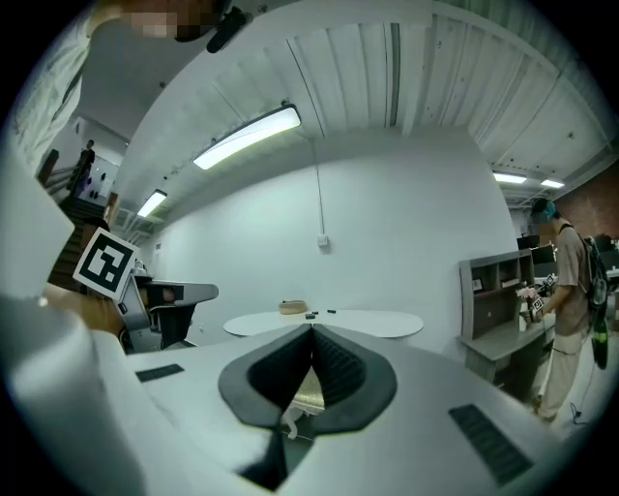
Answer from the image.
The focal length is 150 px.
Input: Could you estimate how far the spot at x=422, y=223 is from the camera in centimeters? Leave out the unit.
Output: 107
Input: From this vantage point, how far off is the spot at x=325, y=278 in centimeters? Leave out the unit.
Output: 124
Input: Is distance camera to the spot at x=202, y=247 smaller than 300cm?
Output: yes
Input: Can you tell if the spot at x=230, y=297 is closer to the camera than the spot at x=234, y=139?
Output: no
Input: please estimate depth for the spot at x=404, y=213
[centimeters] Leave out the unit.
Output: 112
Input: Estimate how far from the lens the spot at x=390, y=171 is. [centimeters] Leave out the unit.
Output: 122
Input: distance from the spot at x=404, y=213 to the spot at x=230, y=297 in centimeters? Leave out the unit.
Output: 199
